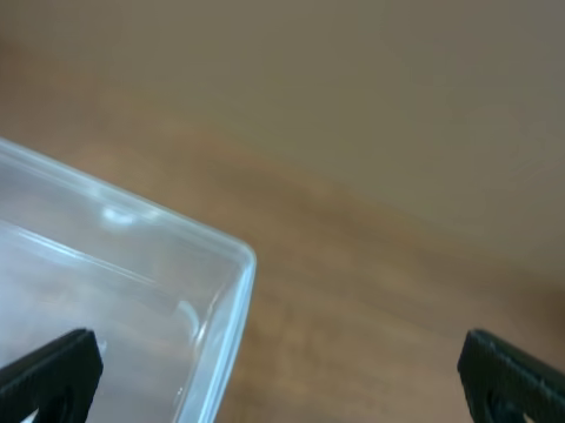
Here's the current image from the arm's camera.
Query: Tell me how far into the scene point x=545, y=28 sits, measured from the camera. Use inches. A rough figure will do. Leave out the unit.
Result: 18
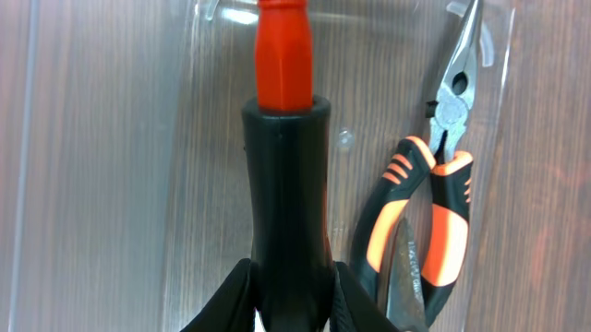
Query: Tell me how far into the scene point x=581, y=93 sits, measured from the camera. Use inches. A rough figure will do. Leave out the unit.
Result: 6
